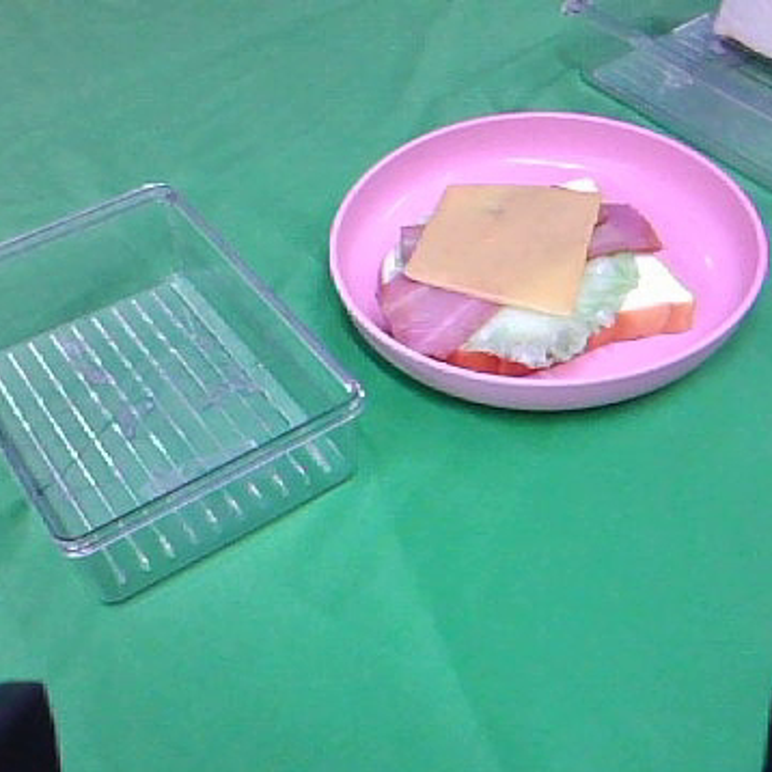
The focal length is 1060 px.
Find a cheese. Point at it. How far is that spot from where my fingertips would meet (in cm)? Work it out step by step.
Where the fingertips would meet: pixel (406, 750), depth ≈ 12.1 cm
Cheese: pixel (501, 242), depth ≈ 51.2 cm
Forward = object depth - fingertip depth = 51.2 - 12.1 = 39.1 cm
Right of the fingertips ≈ 4.5 cm
Down from the fingertips ≈ -14.2 cm
Total distance = √(forward² + right² + down²) = √(39.1² + 4.5² + (-14.2)²) = 41.8 cm
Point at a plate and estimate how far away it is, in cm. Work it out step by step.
Position in the image: (701, 214)
Edge pixels: (331, 260), (766, 260)
Size in pixels = 766 - 331 = 435 px
True size ≈ 20.7 cm
Distance = focal length × true size / size in pixels = 1060 × 20.7 / 435 = 50.4 cm
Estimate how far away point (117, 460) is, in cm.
47.8
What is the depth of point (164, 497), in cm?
40.0
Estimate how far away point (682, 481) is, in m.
0.457
